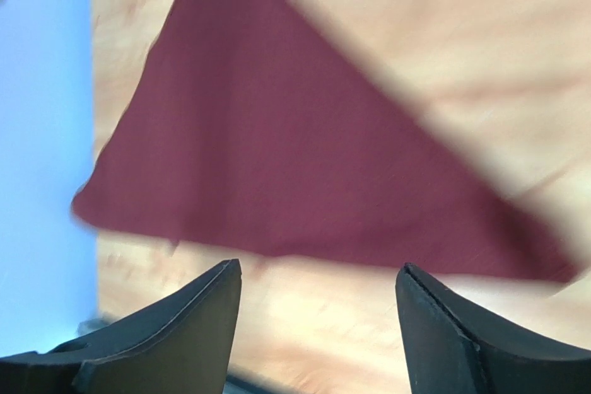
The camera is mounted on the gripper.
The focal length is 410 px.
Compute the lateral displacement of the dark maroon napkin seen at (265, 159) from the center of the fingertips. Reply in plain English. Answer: Seen from the wrist camera, the dark maroon napkin is offset from the fingertips by 5.1 cm left.
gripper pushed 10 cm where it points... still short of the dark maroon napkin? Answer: yes
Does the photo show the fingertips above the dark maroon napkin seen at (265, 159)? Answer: No.
